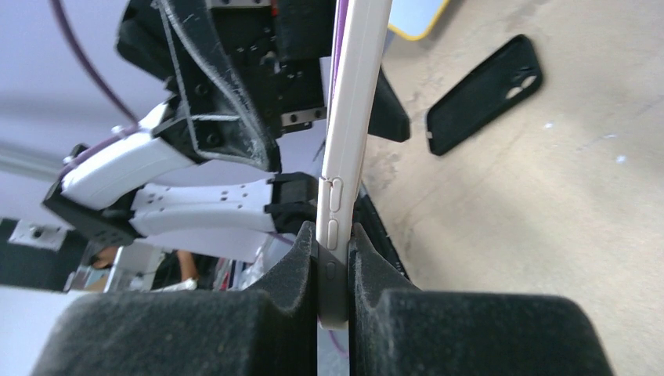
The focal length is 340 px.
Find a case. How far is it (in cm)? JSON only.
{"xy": [485, 95], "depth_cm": 38.2}
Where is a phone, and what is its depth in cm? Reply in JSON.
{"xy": [349, 133], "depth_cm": 9.8}
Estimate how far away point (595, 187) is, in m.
0.258
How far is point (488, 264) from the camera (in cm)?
32.5
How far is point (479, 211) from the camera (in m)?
0.351
